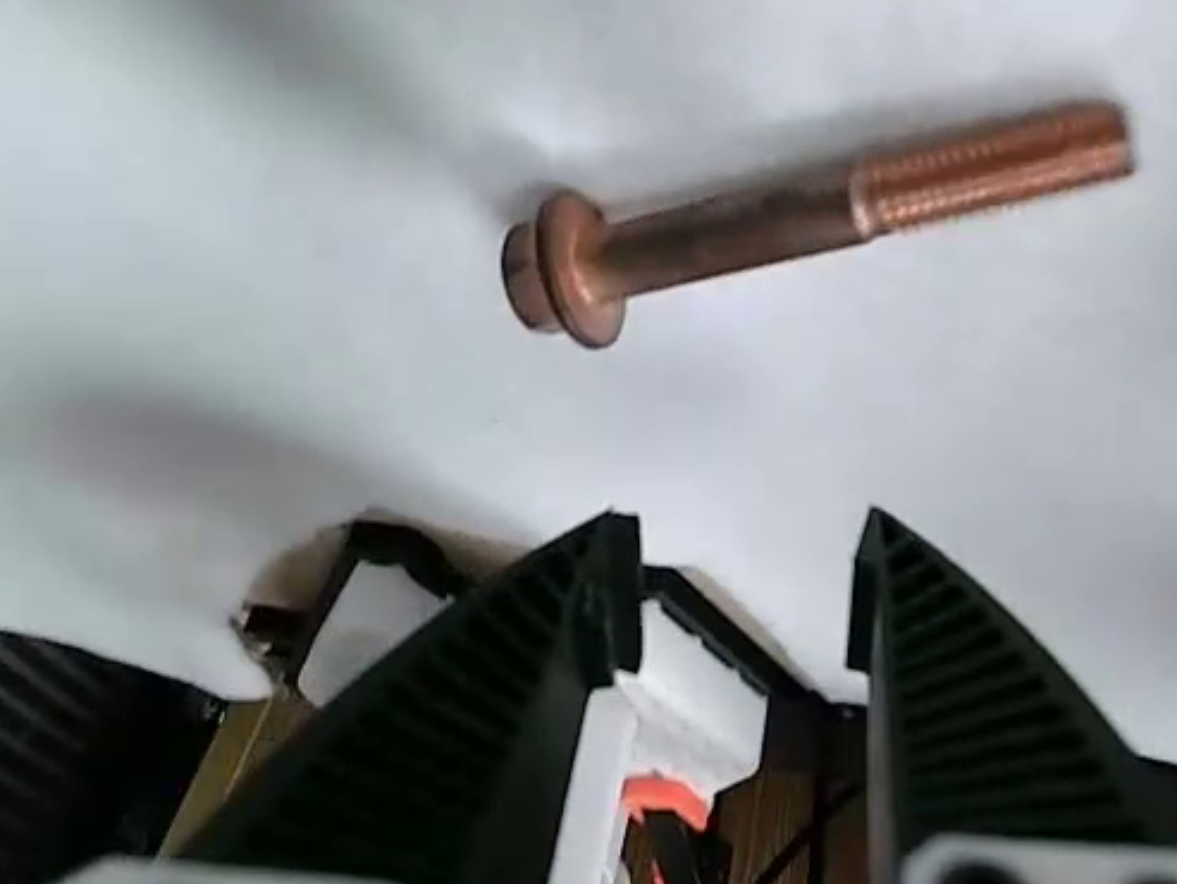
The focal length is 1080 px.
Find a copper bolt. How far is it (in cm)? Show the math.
Position in the image: (576, 264)
Edges: (504, 282), (1119, 177)
Span in pixels = √((1119 − 504)² + (282 − 177)²) = 624 px
Actual span ≈ 7.7 cm
Depth = focal length × actual span / span in pixels = 1080 × 7.7 / 624 = 13.3 cm
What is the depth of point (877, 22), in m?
0.120
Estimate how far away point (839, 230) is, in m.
0.131
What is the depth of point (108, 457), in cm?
22.3
